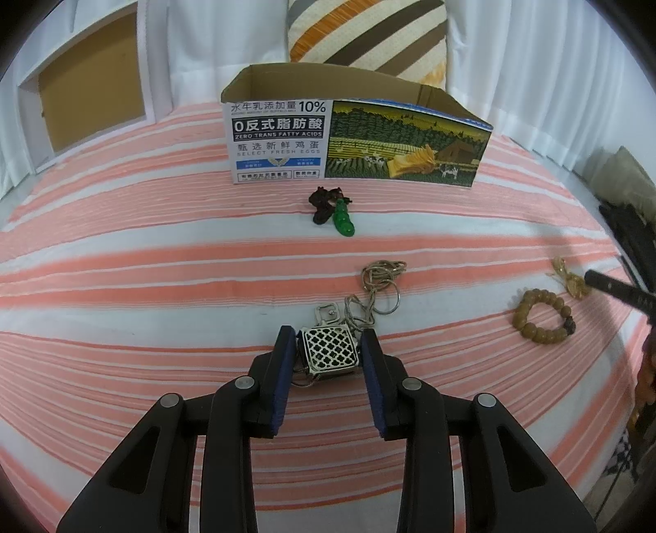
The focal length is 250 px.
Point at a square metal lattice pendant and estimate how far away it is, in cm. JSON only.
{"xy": [329, 347], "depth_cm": 11.4}
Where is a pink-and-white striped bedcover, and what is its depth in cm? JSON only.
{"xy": [149, 274], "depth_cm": 14.4}
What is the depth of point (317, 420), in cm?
10.2
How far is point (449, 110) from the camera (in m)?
0.28
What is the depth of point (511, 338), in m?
0.14
